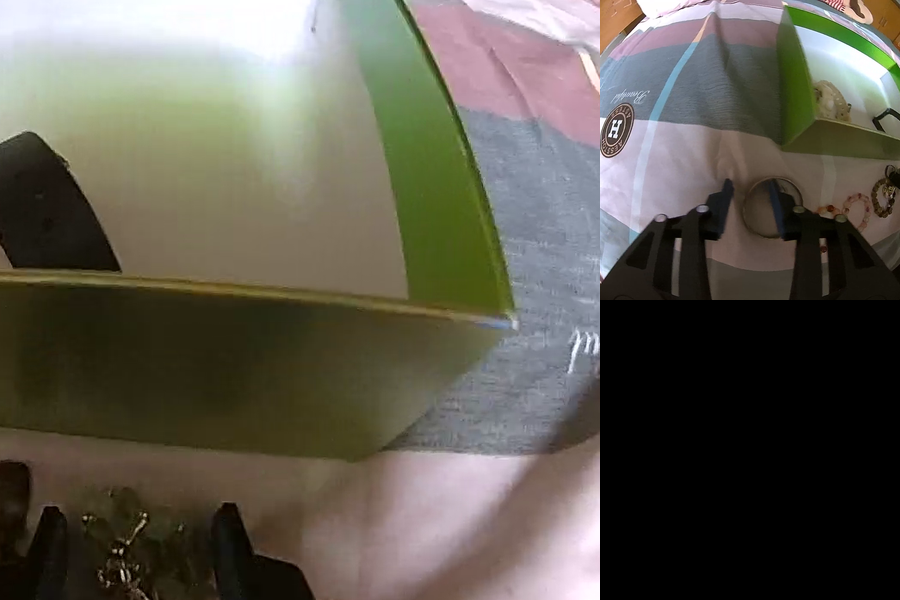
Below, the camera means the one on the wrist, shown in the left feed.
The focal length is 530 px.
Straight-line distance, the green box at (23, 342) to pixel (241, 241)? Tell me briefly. ~9.2 centimetres
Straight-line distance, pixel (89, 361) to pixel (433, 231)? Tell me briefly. ~7.1 centimetres
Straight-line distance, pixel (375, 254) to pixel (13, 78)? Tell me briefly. ~16.4 centimetres
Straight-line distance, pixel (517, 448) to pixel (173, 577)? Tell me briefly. ~10.3 centimetres
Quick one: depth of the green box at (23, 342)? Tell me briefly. 7.6 centimetres from the camera.
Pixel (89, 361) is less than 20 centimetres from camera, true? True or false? true
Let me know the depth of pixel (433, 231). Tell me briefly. About 10.5 centimetres.
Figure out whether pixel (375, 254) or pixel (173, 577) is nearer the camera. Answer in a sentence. Pixel (173, 577) sits closer.
